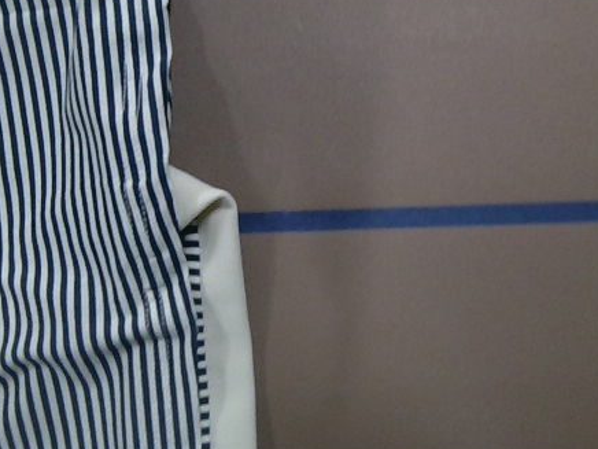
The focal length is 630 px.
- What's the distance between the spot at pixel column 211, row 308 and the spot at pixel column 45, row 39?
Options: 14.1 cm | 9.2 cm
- 14.1 cm
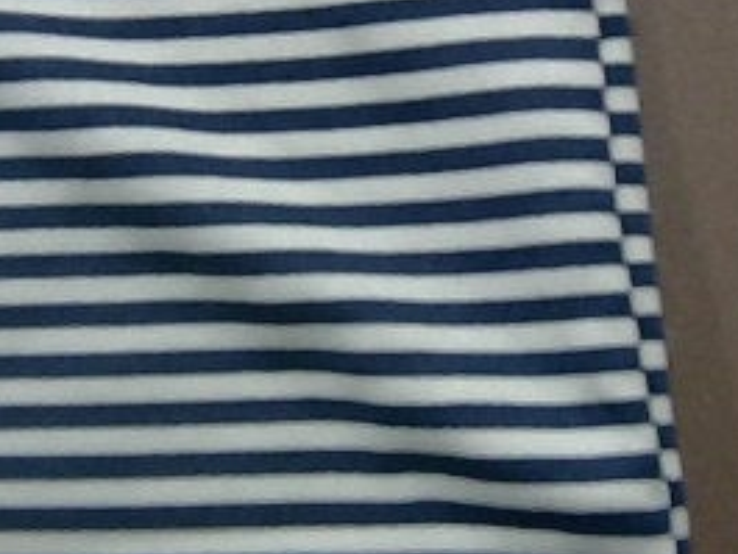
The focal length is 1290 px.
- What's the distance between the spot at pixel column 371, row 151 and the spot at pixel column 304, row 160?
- 0.9 cm
